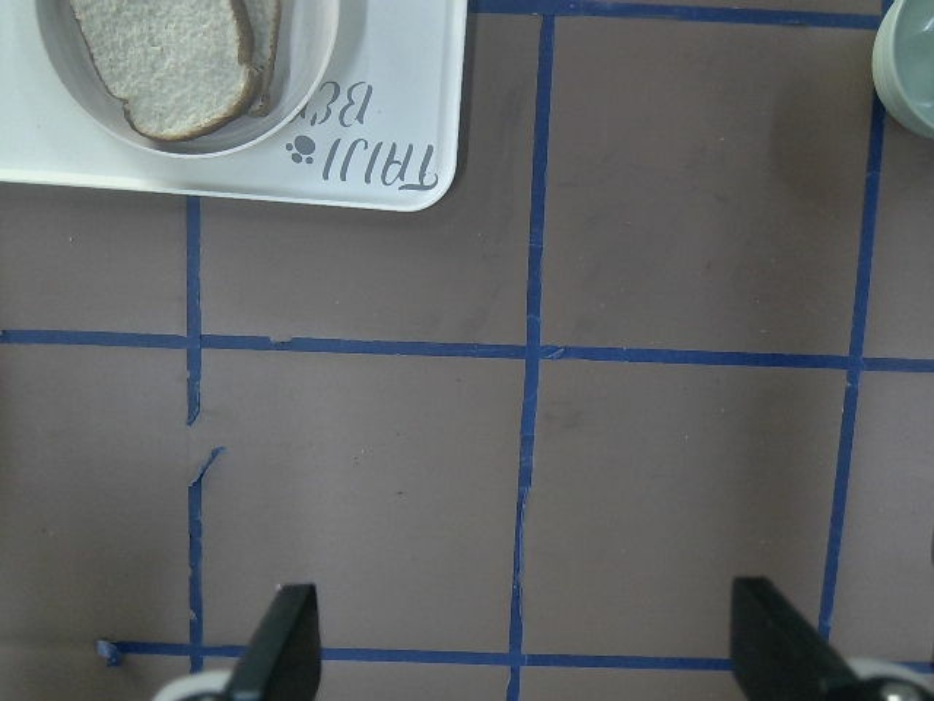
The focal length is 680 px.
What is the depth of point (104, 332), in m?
0.49
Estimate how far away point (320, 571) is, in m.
0.51
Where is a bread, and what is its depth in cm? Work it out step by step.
Location: (170, 57)
Endpoints: (98, 70), (254, 70)
Apparent span = 254 - 98 = 156 px
True span ≈ 10.3 cm
Distance = focal length × true span / apparent span = 680 × 10.3 / 156 = 44.9 cm
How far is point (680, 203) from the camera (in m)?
0.48
